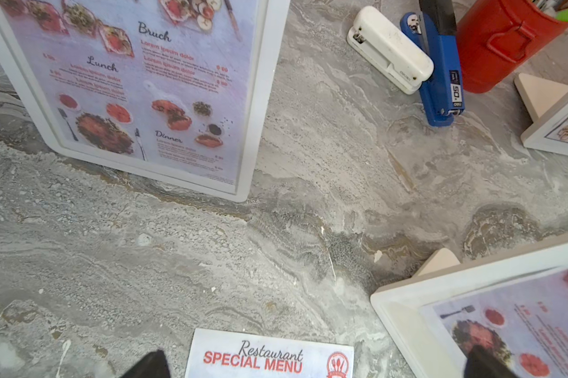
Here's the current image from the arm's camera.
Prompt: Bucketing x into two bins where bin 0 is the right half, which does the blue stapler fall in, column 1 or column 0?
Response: Column 0

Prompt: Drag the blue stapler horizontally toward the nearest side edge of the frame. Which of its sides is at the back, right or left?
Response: Left

